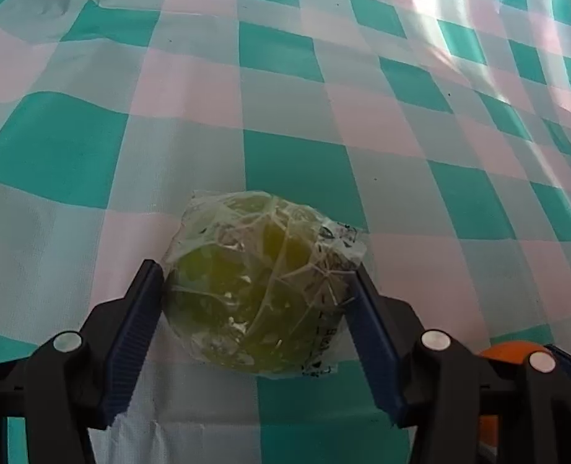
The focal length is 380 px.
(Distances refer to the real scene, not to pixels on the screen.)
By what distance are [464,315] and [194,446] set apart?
129mm

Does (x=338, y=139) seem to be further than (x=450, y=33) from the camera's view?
No

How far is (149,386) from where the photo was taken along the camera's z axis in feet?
0.353

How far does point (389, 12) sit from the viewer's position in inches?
13.12

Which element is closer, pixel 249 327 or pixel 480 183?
pixel 249 327

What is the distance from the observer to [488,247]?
0.194m

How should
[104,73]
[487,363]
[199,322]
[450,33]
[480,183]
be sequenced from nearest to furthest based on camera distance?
[487,363], [199,322], [104,73], [480,183], [450,33]

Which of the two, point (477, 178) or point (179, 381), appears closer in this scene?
point (179, 381)

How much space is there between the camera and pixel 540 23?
38.2cm

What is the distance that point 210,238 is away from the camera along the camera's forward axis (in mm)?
104

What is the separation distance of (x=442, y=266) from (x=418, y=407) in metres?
0.117

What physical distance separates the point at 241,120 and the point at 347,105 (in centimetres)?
7.6

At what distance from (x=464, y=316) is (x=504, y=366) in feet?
0.296

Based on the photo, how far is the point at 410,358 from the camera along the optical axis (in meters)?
0.079

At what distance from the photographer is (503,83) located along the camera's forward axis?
0.348 m

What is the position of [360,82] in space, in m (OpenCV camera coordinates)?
(0.053, -0.101, 0.245)

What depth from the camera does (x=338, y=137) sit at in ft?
0.664

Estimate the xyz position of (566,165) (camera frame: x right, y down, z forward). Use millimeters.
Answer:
(289, -54, 308)

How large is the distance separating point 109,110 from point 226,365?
0.416ft

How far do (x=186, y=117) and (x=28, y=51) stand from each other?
0.346ft

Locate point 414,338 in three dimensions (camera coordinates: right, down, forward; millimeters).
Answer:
(31, 26, 85)

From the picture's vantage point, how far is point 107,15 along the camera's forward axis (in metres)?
0.199

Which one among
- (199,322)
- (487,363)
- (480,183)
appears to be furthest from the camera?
(480,183)
